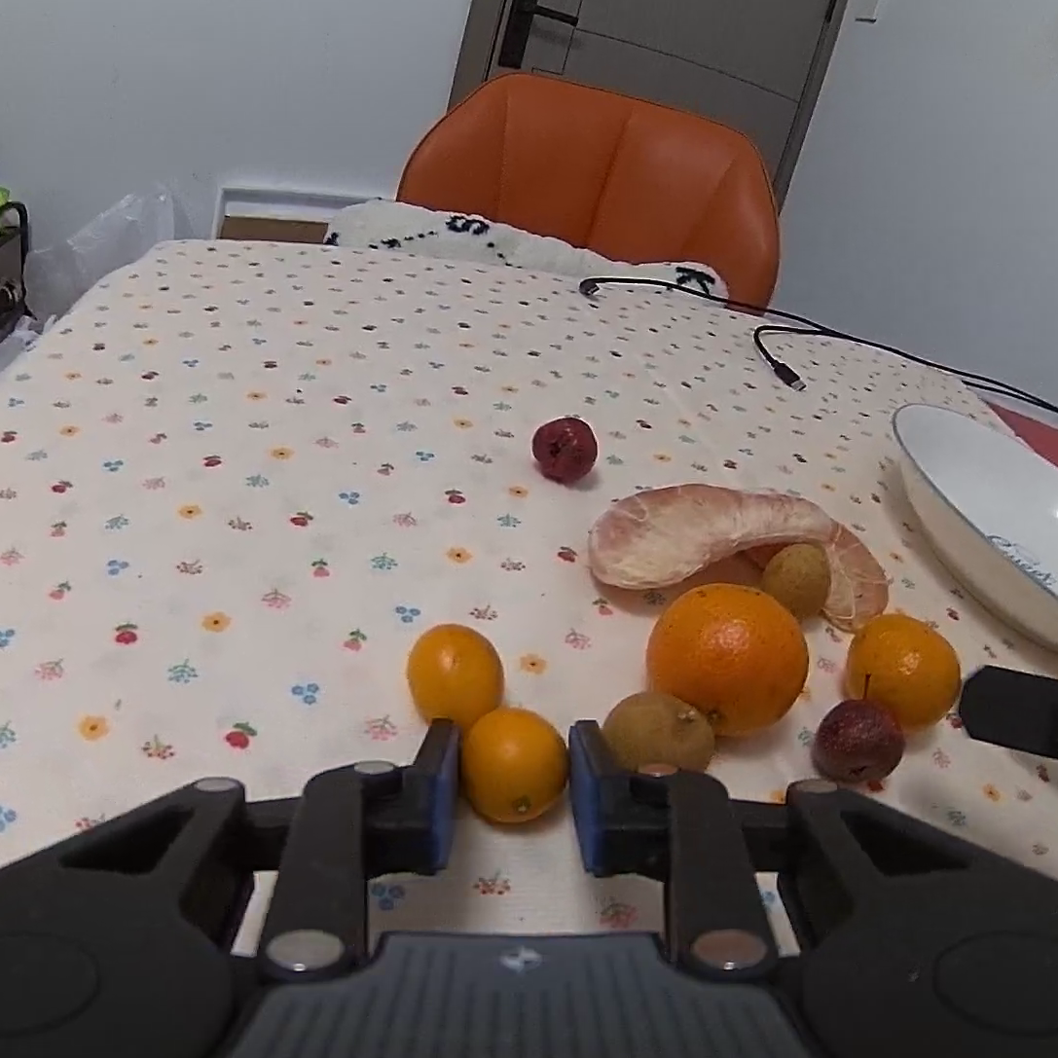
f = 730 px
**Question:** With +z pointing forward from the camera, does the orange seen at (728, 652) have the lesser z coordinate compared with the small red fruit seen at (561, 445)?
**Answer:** Yes.

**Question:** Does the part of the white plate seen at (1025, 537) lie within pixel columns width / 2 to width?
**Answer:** Yes.

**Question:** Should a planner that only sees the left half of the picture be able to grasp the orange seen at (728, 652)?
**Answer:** No.

